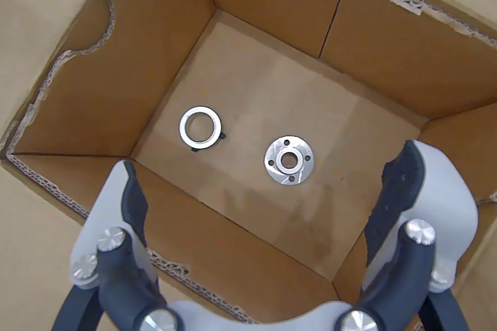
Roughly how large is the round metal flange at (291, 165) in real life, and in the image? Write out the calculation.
Actual size ≈ 5.9 cm
Opposite edges: (278, 138), (300, 183)
Size in pixels = √((300 - 278)² + (183 - 138)²) = 50 px
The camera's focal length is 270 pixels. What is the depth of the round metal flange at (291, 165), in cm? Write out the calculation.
Depth = focal length × actual size / size in pixels = 270 × 5.9 / 50 = 31.9 cm
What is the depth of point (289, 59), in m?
0.324
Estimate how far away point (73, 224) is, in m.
0.163
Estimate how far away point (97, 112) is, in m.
0.236
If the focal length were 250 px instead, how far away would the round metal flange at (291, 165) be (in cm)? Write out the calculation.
Depth = focal length × actual size / size in pixels = 250 × 5.9 / 50 = 29.5 cm
